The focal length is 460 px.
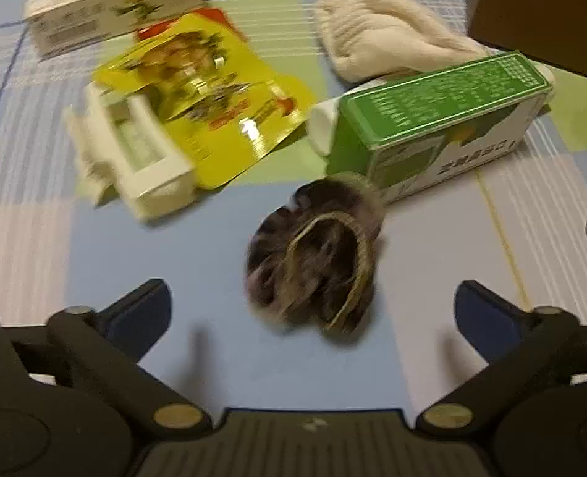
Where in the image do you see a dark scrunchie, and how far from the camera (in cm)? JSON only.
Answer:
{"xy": [313, 261], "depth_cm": 17.1}

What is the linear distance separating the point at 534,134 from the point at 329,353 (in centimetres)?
19.0

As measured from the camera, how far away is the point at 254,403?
0.601ft

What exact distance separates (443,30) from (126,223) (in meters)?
0.19

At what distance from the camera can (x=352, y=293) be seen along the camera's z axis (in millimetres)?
161

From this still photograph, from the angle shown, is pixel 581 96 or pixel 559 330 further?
pixel 581 96

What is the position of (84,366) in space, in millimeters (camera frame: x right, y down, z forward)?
(-38, 25, 77)

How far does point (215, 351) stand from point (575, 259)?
19.1 centimetres

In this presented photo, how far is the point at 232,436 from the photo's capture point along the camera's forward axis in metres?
0.06

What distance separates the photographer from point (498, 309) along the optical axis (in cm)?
11.1

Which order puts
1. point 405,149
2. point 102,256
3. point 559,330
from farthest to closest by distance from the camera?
point 102,256 > point 405,149 > point 559,330

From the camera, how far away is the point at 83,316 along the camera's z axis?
9.8cm

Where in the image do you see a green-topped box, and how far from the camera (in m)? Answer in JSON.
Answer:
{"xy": [435, 117], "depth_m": 0.186}

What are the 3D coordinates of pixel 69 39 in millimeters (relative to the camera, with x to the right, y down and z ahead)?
(-157, -132, 270)

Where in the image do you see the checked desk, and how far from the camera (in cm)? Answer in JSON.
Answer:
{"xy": [29, 236], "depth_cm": 21.2}

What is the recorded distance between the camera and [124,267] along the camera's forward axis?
20.8 cm

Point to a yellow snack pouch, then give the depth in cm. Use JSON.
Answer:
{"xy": [209, 96], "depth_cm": 23.1}

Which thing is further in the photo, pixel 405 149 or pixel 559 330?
pixel 405 149

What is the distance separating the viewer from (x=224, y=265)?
0.21m

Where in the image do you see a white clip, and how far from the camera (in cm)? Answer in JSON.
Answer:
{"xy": [130, 160], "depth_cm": 20.5}

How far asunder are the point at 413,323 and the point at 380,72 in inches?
5.40

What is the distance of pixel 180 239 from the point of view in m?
0.22
